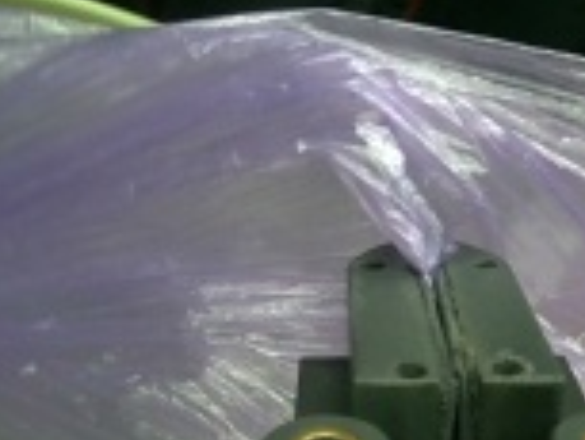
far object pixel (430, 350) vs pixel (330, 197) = pixel (330, 197)
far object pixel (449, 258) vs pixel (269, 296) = pixel (269, 296)
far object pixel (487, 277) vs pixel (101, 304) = pixel (101, 304)
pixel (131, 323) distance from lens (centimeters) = 15.0
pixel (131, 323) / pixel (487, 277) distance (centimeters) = 7.5
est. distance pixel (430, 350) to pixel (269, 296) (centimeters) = 6.6
